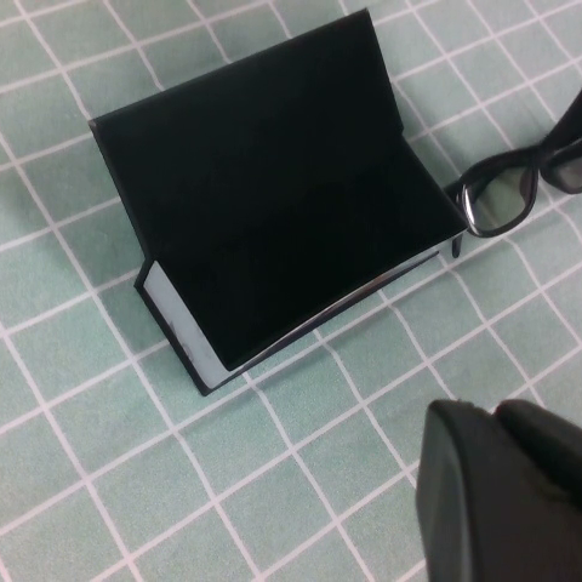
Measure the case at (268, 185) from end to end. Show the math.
Real size ≈ 12.5 cm
Opposite edges: (214, 70), (328, 314)
Apparent size = √((328 - 214)² + (314 - 70)²) = 269 px
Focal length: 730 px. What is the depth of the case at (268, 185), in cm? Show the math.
Depth = focal length × real size / apparent size = 730 × 12.5 / 269 = 33.9 cm
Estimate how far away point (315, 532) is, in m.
0.350
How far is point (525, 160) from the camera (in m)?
0.421
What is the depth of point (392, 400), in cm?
38.4
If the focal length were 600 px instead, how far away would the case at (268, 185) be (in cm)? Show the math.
Depth = focal length × real size / apparent size = 600 × 12.5 / 269 = 27.9 cm
